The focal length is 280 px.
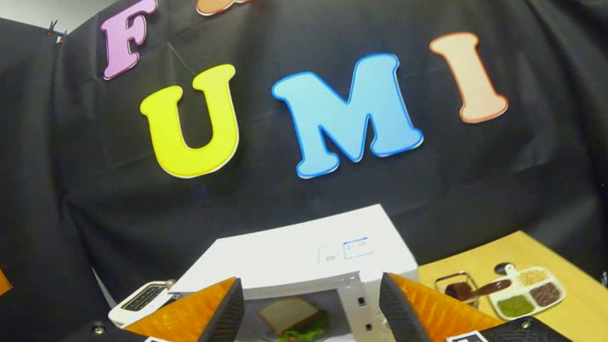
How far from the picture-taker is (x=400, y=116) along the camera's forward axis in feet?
2.266

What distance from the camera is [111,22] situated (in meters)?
0.684

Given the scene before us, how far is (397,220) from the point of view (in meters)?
0.706

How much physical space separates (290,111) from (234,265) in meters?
0.460

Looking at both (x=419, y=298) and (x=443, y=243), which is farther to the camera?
(x=443, y=243)

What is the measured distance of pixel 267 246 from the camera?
1.762 feet

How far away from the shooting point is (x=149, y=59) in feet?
2.316

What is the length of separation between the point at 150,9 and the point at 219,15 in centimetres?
30.5

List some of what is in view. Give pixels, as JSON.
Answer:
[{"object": "small wire-framed container", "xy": [461, 288]}]

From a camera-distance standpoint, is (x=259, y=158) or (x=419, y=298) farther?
(x=259, y=158)

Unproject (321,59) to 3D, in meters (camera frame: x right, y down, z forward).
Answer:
(0.046, -0.347, 0.688)

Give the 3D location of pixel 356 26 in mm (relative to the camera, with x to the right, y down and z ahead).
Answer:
(150, -468, 669)

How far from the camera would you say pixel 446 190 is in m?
0.683

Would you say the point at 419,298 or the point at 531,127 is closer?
the point at 419,298

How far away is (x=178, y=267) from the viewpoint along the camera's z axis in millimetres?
752

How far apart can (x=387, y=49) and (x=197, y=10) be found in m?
0.610

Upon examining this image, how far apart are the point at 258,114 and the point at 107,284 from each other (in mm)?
787

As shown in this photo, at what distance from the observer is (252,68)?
2.296 feet
